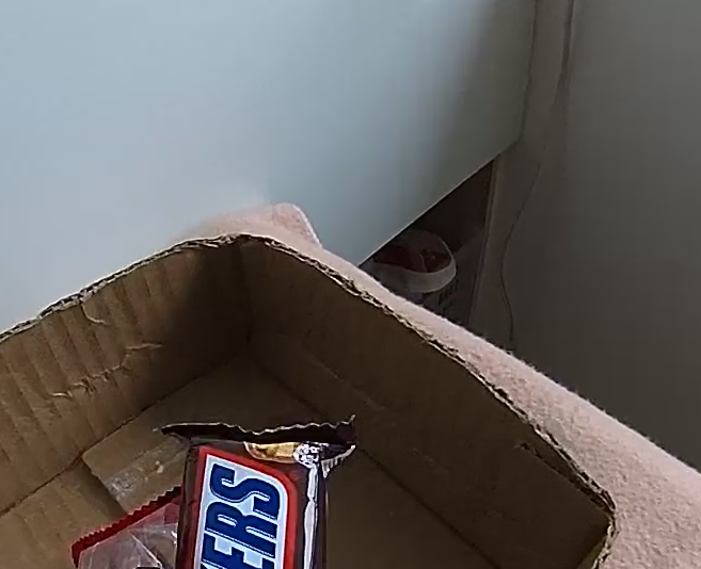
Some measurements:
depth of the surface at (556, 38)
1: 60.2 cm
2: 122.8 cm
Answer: 1
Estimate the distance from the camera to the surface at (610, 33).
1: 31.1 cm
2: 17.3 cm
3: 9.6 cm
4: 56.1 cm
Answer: 4
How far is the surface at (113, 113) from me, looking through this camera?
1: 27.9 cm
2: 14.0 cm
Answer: 1
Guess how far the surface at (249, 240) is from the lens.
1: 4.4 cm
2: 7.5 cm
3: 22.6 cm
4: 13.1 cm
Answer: 3
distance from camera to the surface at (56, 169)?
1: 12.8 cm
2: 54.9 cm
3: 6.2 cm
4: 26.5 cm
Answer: 4
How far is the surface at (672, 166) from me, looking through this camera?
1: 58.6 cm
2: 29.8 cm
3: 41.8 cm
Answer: 1
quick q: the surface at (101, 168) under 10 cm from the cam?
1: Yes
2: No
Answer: 2
